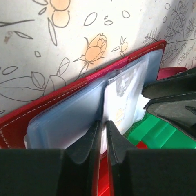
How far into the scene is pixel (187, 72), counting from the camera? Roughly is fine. 7 in.
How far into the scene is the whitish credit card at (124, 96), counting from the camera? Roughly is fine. 6 in.
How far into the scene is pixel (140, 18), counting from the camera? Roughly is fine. 5 in.
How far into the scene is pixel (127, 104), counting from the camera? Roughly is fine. 7 in.
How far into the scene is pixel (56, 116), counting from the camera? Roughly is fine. 4 in.
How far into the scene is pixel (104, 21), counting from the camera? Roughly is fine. 4 in.
